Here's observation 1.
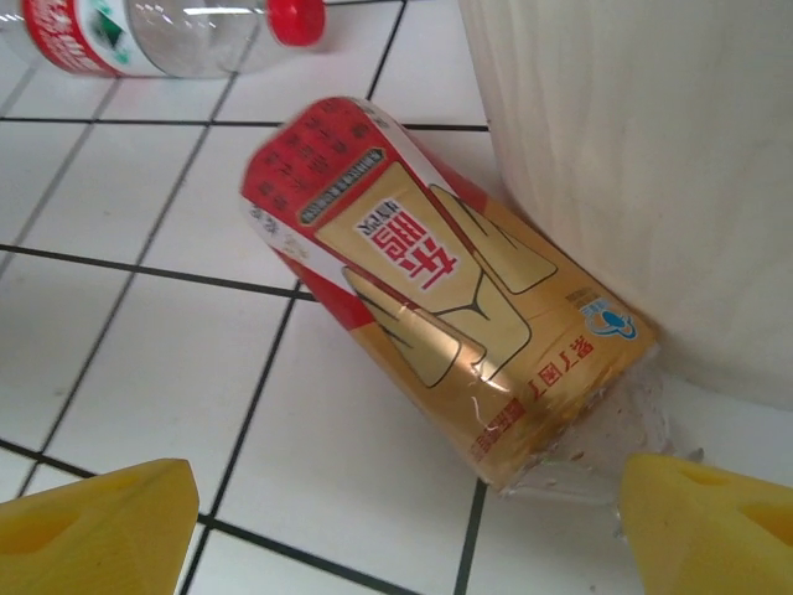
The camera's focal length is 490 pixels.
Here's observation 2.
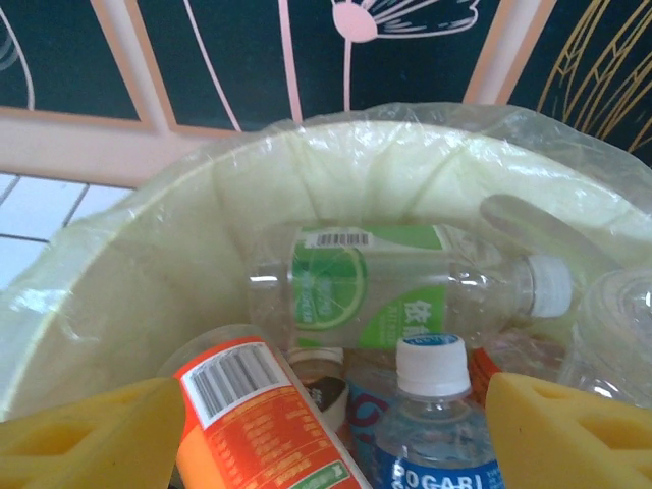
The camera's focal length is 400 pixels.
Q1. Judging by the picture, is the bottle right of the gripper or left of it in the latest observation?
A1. right

